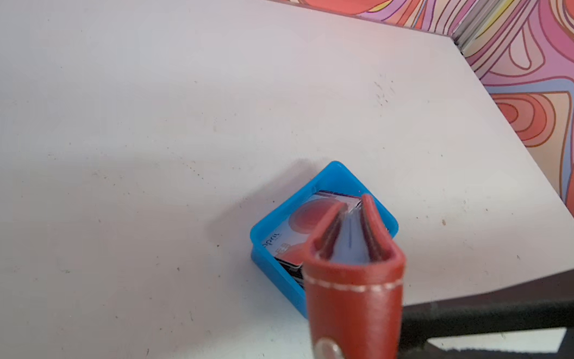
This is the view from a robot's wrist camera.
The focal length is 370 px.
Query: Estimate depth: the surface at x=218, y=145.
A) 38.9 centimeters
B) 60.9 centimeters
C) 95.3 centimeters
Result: A
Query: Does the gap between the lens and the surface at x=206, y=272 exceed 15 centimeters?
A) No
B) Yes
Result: B
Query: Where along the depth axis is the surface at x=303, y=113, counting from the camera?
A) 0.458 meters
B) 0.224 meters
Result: A
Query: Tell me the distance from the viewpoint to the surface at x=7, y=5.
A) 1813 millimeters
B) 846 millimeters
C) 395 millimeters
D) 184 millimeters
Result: C
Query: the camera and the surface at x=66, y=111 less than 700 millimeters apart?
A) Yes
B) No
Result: A
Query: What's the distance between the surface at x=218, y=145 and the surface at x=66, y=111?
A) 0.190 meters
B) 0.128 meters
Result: B
